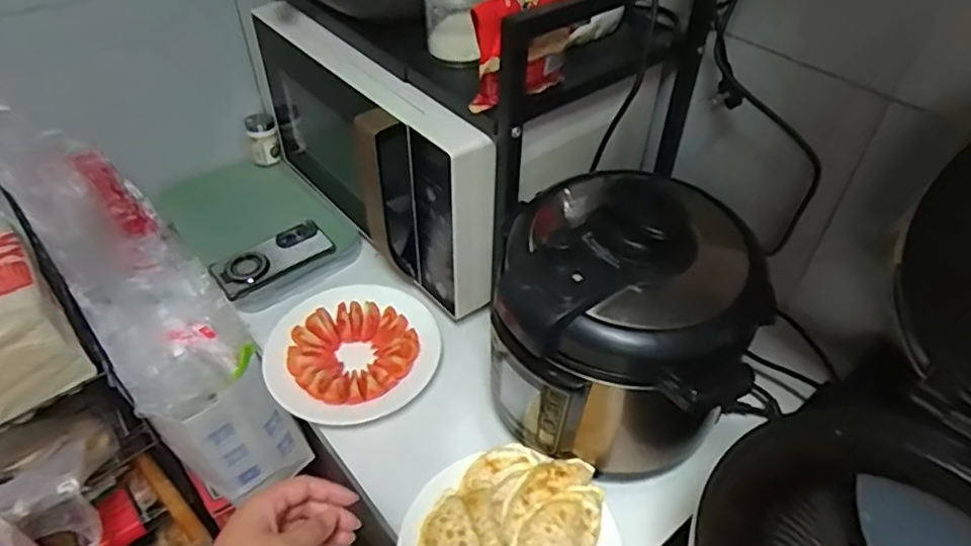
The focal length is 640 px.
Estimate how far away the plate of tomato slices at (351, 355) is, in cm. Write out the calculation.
Endpoints: (263, 355), (442, 355)
Physical span ≈ 23.3 cm
Span in the image = 442 - 263 = 179 px
Distance from the camera = focal length × physical span / span in the image = 640 × 23.3 / 179 = 83.3 cm
